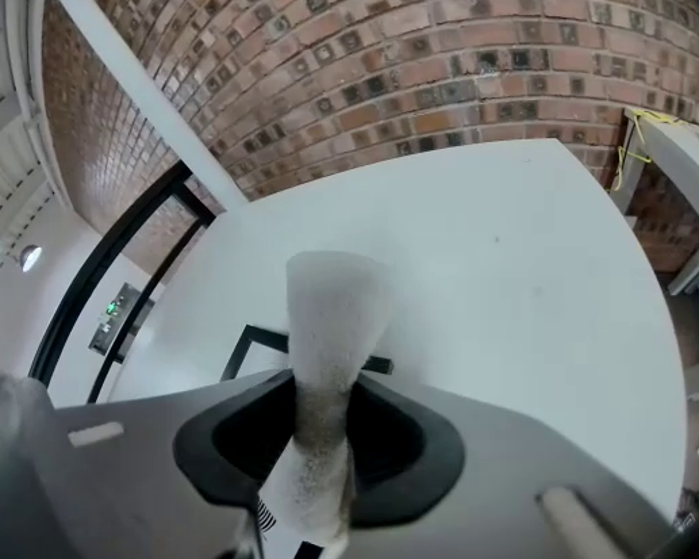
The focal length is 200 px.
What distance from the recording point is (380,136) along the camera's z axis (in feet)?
1.699

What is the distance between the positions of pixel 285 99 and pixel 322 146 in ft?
0.614

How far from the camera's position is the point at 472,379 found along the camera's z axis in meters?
0.127

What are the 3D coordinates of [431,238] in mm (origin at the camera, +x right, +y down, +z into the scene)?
(88, -42, 207)

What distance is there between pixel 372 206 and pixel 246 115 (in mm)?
620

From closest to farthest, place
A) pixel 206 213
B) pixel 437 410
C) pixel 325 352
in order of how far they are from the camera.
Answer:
pixel 437 410 < pixel 325 352 < pixel 206 213

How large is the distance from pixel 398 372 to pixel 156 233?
2214mm

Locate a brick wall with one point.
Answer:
(437,41)

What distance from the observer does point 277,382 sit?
83 millimetres

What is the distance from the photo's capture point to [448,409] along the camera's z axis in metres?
0.065

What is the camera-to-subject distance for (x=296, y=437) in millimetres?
95

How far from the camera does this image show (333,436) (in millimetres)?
93

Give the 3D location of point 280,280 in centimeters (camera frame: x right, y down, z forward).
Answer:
(-9.1, 0.2, 25.8)

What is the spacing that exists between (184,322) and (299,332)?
340mm

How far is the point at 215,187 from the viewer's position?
555mm

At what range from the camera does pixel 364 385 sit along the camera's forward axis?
8.5cm

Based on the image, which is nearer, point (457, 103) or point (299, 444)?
point (299, 444)

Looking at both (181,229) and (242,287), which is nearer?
(242,287)
